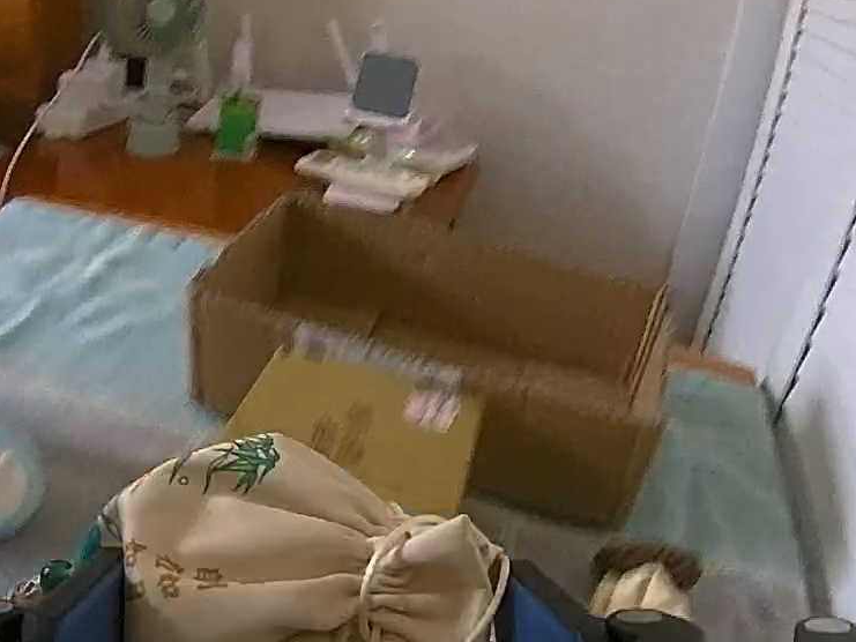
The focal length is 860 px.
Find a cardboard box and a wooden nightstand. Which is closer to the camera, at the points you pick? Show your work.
Cardboard box: at (382, 426), depth ≈ 33.0 cm
Wooden nightstand: at (190, 192), depth ≈ 83.3 cm
Compare the depths: 33.0 < 83.3
Answer: cardboard box
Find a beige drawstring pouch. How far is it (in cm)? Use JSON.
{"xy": [267, 567], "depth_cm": 12.5}
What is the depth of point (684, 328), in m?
1.038
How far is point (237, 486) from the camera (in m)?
0.132
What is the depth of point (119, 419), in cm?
41.8
